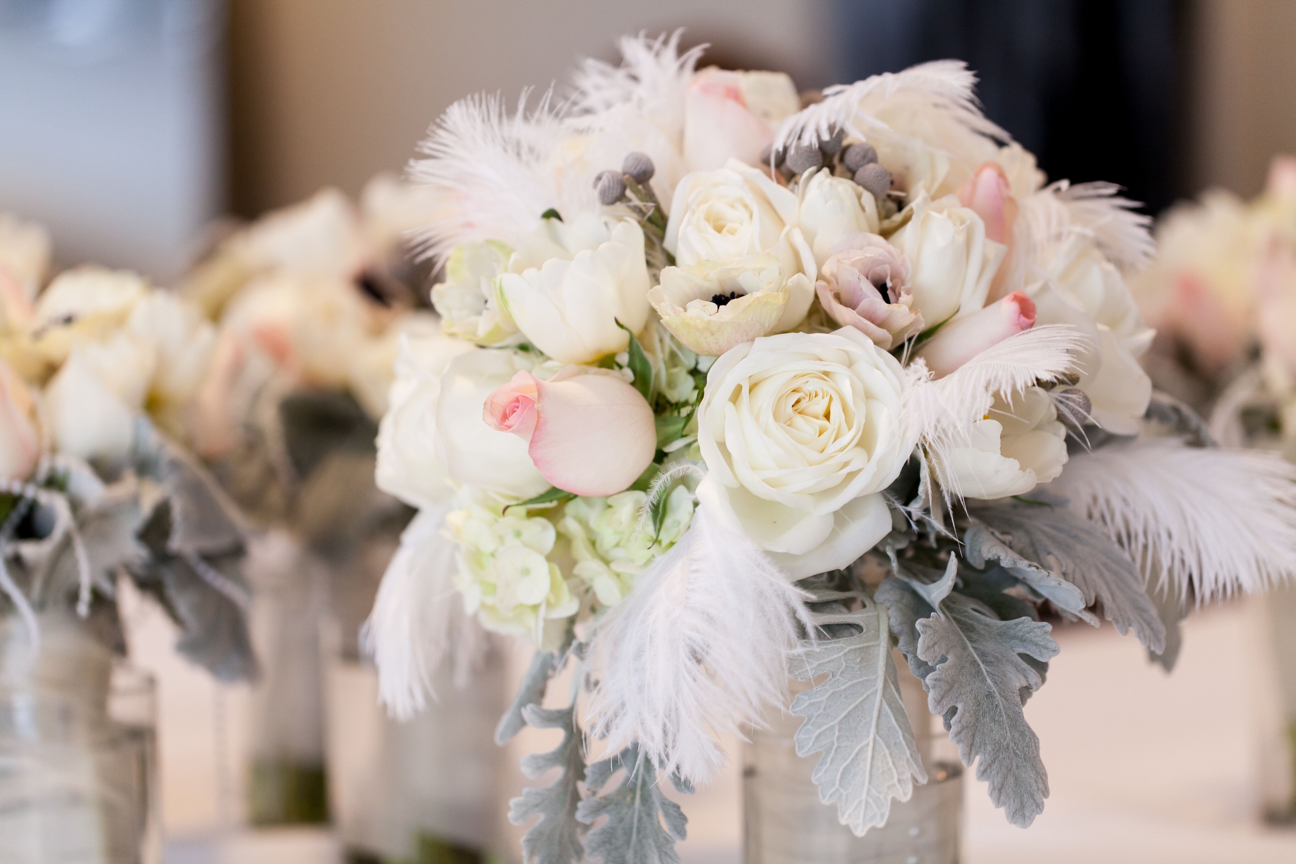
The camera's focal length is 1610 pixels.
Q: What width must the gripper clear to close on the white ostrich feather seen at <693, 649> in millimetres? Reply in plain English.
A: The real-world width of the white ostrich feather seen at <693, 649> is close to 73 mm.
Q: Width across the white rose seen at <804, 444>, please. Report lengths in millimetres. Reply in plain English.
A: The physical width of the white rose seen at <804, 444> comes out to 76 mm.
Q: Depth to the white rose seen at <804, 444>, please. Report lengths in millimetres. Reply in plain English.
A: The white rose seen at <804, 444> lies at roughly 505 mm from the camera.
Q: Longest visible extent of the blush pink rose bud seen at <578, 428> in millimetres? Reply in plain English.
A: The real-world length of the blush pink rose bud seen at <578, 428> comes to approximately 55 mm.
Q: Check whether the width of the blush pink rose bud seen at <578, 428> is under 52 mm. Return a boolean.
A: true
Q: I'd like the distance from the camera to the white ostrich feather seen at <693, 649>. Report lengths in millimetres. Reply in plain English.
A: The white ostrich feather seen at <693, 649> sits 501 mm from the camera.
